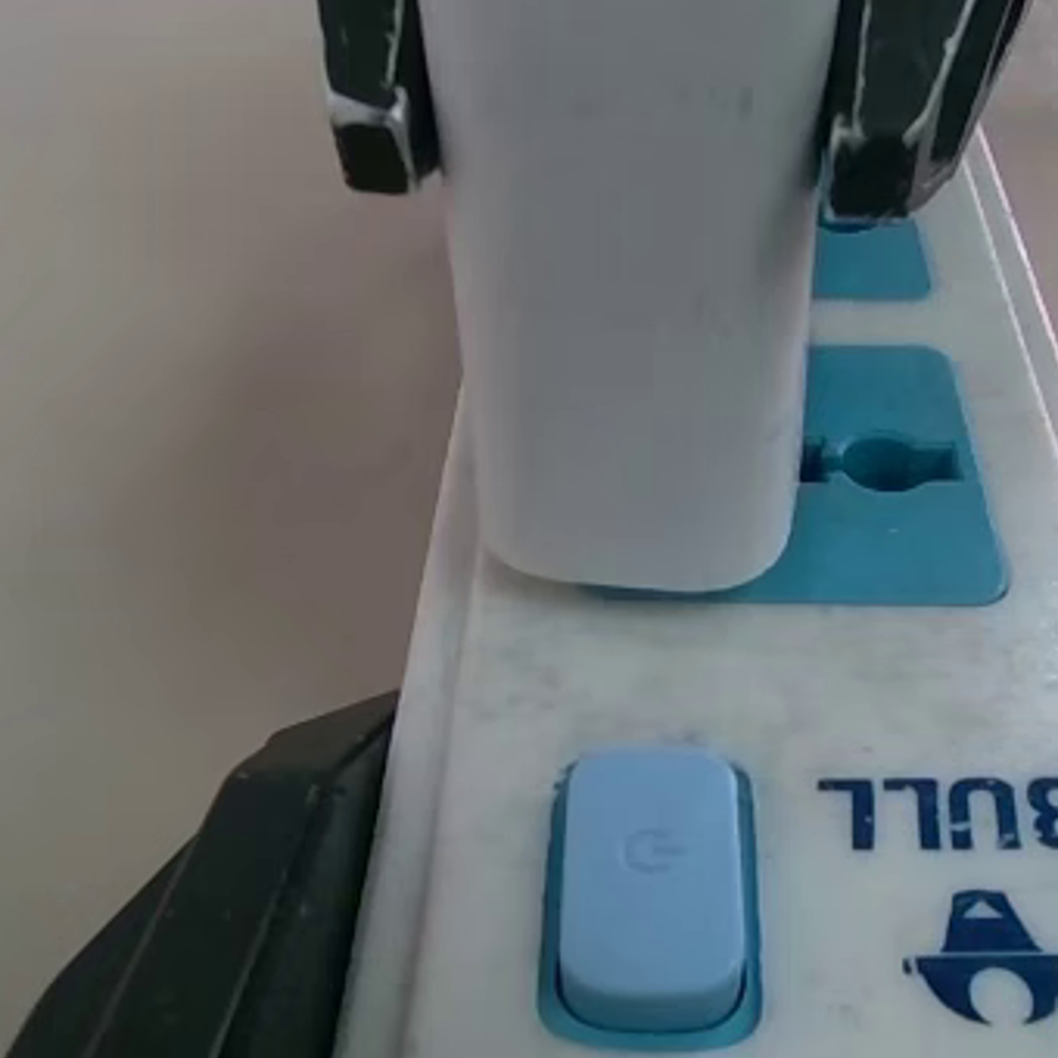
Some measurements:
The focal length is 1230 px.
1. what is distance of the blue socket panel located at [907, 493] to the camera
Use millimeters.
106 millimeters
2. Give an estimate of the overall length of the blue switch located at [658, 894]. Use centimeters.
2.0 centimeters
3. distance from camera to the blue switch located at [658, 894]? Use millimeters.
76 millimeters
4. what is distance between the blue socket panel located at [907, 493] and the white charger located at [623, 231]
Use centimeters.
4.4 centimeters
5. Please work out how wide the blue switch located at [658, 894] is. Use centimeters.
1.3 centimeters
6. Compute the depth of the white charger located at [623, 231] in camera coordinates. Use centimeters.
7.1 centimeters
